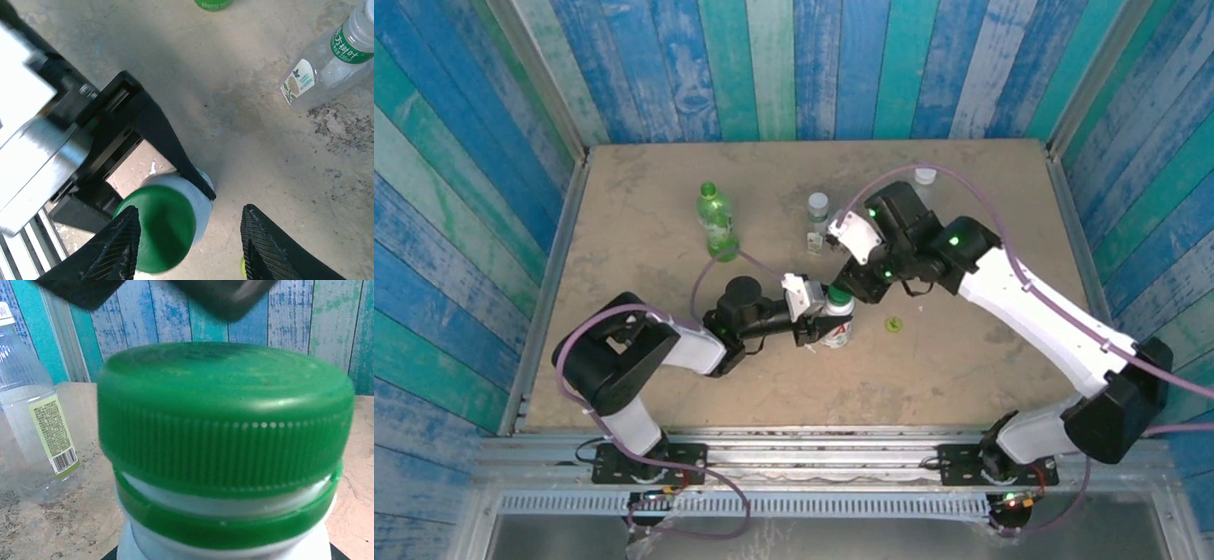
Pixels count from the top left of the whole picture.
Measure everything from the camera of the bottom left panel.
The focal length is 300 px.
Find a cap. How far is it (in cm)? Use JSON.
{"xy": [224, 415], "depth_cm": 4.3}
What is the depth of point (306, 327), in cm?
57.0
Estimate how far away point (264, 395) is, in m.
0.045
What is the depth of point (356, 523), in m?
0.286
